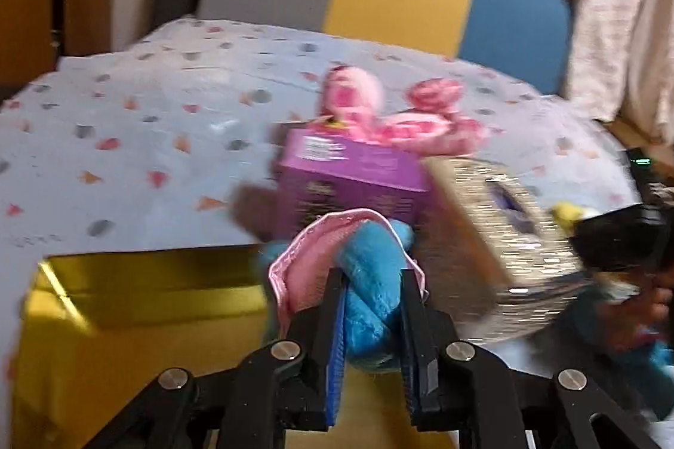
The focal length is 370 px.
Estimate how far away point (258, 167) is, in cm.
42.6
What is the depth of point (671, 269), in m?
0.228
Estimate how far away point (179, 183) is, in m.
0.372
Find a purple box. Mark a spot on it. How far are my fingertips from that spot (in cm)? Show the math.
Where the fingertips would meet: at (368, 278), depth ~ 13.1 cm
Purple box: at (328, 171), depth ~ 29.0 cm
Forward = object depth - fingertip depth = 29.0 - 13.1 = 15.9 cm
Right of the fingertips ~ -3.2 cm
Down from the fingertips ~ -4.4 cm
Straight-line distance = sqrt(forward**2 + right**2 + down**2) = sqrt(15.9**2 + (-3.2)**2 + (-4.4)**2) = 16.8 cm
